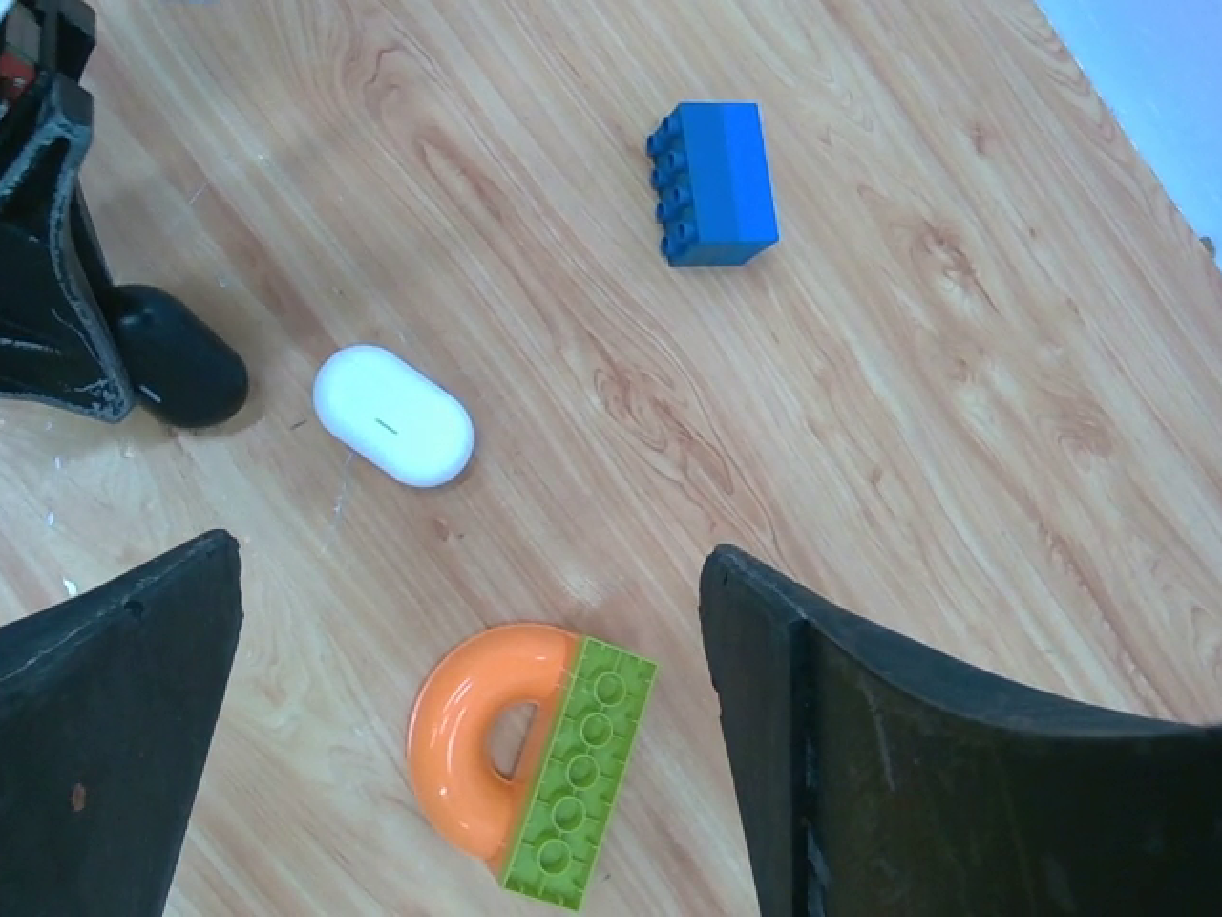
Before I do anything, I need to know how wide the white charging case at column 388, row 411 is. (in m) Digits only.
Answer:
0.039
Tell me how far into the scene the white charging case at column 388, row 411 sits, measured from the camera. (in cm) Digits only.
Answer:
31.4
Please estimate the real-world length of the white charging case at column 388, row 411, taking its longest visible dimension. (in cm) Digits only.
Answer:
6.7
